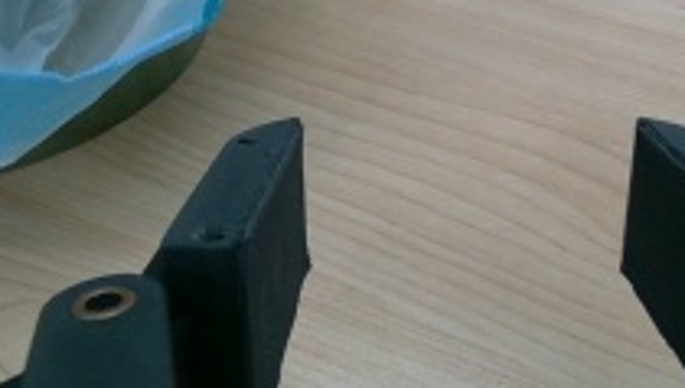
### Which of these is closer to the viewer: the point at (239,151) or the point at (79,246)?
Looks like the point at (239,151).

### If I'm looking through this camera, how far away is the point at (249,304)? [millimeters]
Maybe 76 mm.

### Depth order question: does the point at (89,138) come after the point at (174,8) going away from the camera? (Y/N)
Y

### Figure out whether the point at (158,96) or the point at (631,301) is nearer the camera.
The point at (631,301), I think.

